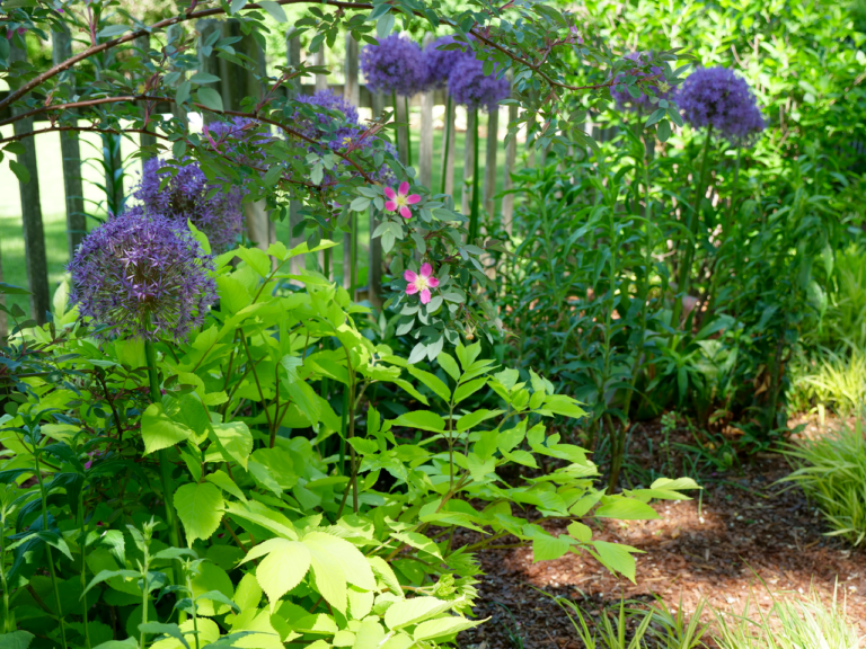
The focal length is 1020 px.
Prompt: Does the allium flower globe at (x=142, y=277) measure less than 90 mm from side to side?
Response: Nope

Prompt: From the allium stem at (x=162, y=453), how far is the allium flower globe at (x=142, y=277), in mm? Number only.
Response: 174

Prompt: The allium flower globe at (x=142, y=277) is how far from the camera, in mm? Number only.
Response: 976

